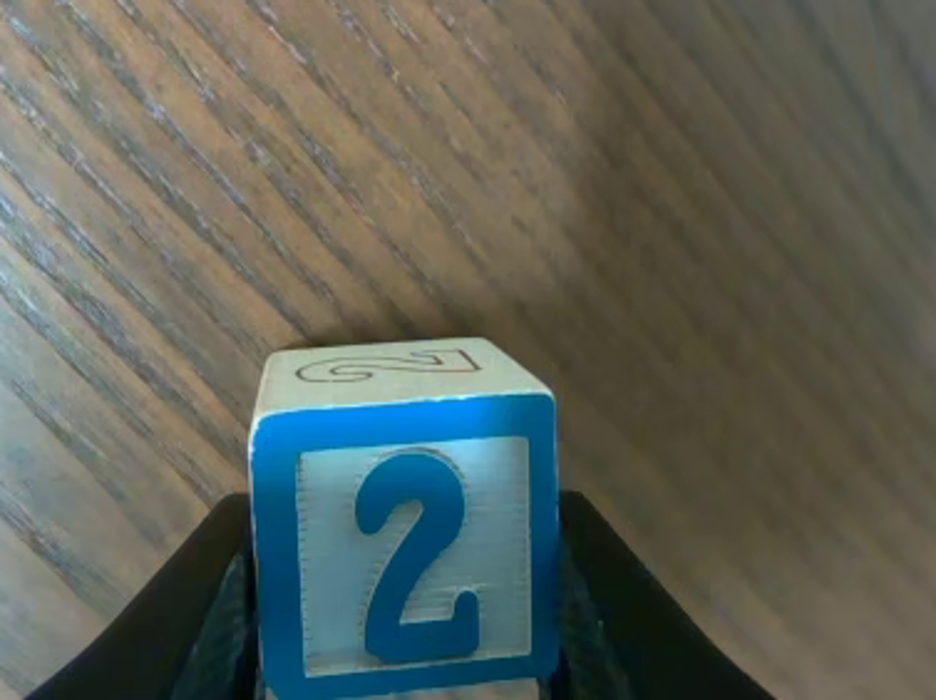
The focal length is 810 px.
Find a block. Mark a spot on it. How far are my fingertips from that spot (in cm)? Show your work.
Where the fingertips would meet: at (390, 539), depth ≈ 9.5 cm
Block: at (405, 428), depth ≈ 7.6 cm
Forward = object depth − fingertip depth = 7.6 − 9.5 = -1.9 cm
Right of the fingertips ≈ 0.2 cm
Down from the fingertips ≈ -1.7 cm
Distance = √(forward² + right² + down²) = √((-1.9)² + 0.2² + (-1.7)²) = 2.6 cm
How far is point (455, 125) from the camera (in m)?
0.11
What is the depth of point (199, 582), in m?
0.07
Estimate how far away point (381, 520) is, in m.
0.08
